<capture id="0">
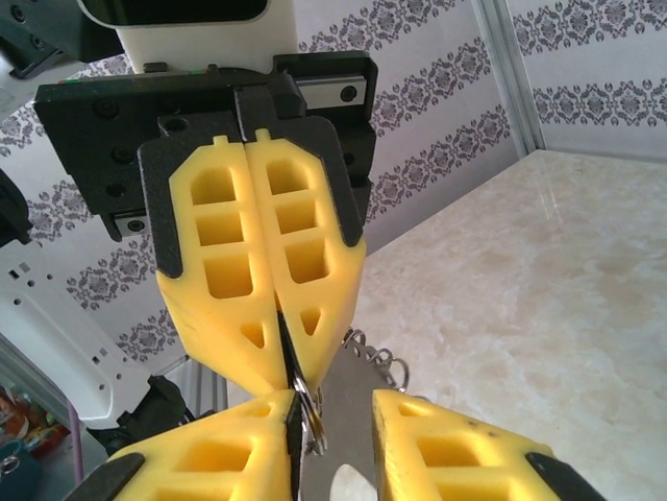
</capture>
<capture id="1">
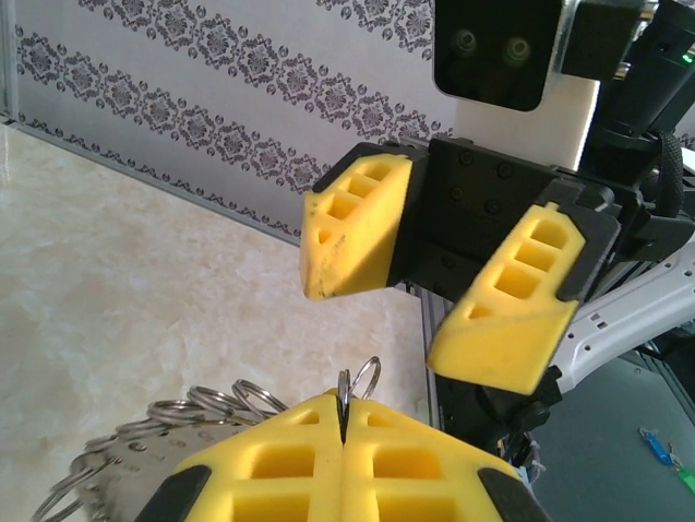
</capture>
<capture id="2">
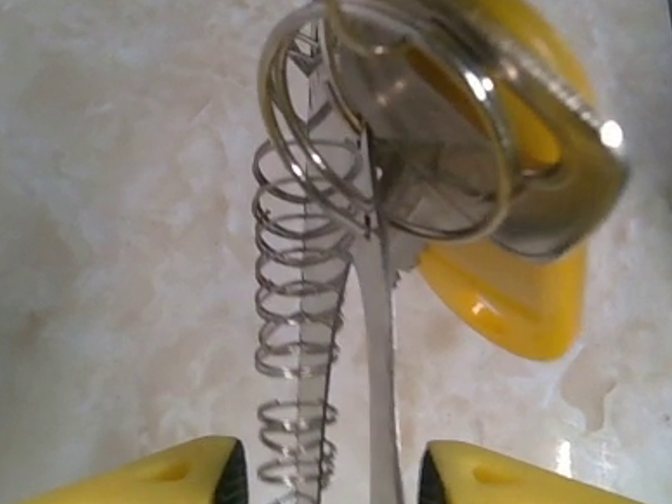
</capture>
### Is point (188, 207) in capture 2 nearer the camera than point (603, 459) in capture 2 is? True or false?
false

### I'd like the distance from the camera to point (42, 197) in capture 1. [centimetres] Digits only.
52.2

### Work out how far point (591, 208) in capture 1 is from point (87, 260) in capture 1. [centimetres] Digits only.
50.8

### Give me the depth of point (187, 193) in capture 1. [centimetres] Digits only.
71.1

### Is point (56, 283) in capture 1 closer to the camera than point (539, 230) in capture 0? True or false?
true

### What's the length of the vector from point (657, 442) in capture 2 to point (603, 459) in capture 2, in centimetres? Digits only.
3.2

